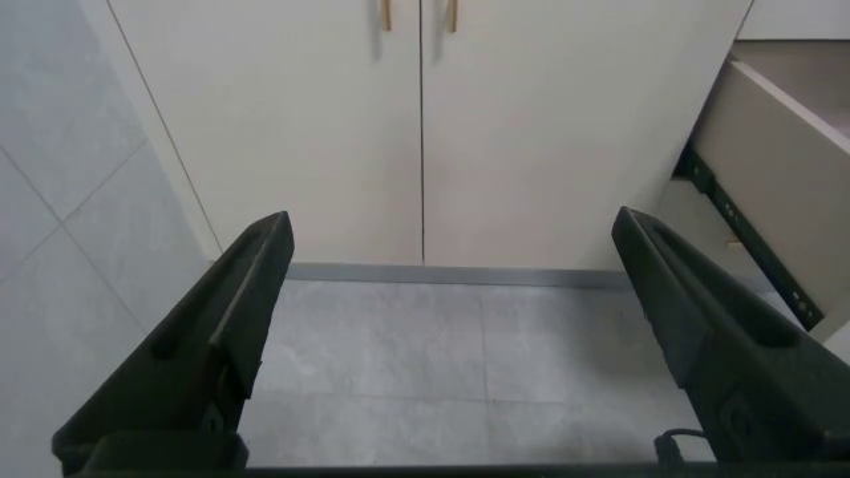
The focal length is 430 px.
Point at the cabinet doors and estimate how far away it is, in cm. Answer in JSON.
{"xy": [412, 120], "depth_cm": 68.6}
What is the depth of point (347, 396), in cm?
83.0
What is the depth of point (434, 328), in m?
0.946
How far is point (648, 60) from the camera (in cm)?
60.4
